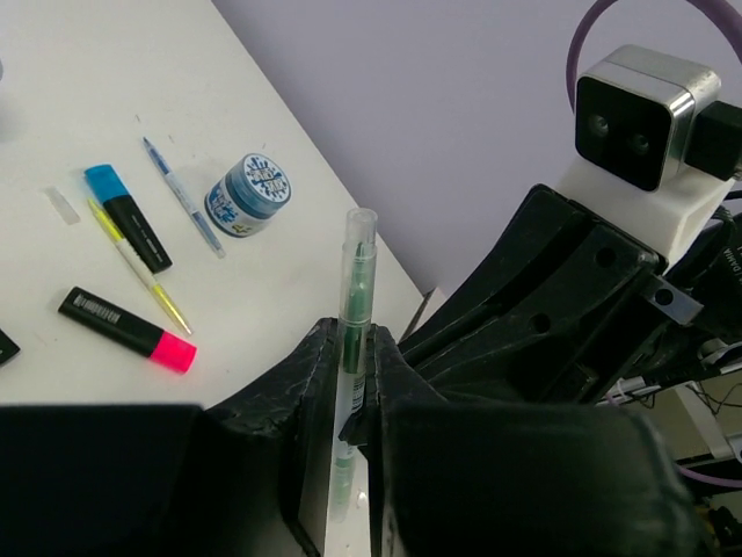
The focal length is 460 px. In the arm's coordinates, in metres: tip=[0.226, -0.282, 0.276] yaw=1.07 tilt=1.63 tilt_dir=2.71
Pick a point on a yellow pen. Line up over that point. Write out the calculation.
Yellow pen: pixel (122, 244)
Spot straight below the gripper: (53, 510)
Error right in the image ≈ -0.045 m, ignoring height (the point only appears right of the landing spot because of the viewpoint)
Error up in the image ≈ 0.201 m
Image right, in the arm's axes = (cos(yaw), sin(yaw)) = (cos(1.07), sin(1.07)) = (0.480, 0.877)
Image up, in the arm's axes = (-sin(yaw), cos(yaw)) = (-0.877, 0.480)
Move = error right * image right + error up * image up = -0.045 * (0.480, 0.877) + 0.201 * (-0.877, 0.480) = (-0.198, 0.057) m
New position = tip + move = (0.226, -0.282) + (-0.198, 0.057) = (0.028, -0.225) m
Distance to move = sqrt((-0.198)^2 + 0.057^2) = 0.206 m
Lined up already (within 0.02 m)? 0.206 >= 0.02, so no
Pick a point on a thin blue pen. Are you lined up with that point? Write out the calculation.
Thin blue pen: pixel (168, 174)
Spot straight below the gripper: (53, 510)
Error right in the image ≈ -0.042 m, ignoring height (the point only appears right of the landing spot because of the viewpoint)
Error up in the image ≈ 0.311 m
Image right, in the arm's axes = (cos(yaw), sin(yaw)) = (cos(1.07), sin(1.07)) = (0.480, 0.877)
Image up, in the arm's axes = (-sin(yaw), cos(yaw)) = (-0.877, 0.480)
Move = error right * image right + error up * image up = -0.042 * (0.480, 0.877) + 0.311 * (-0.877, 0.480) = (-0.293, 0.112) m
New position = tip + move = (0.226, -0.282) + (-0.293, 0.112) = (-0.067, -0.170) m
Distance to move = sqrt((-0.293)^2 + 0.112^2) = 0.314 m
Lined up (within 0.02 m)? 0.314 >= 0.02, so no
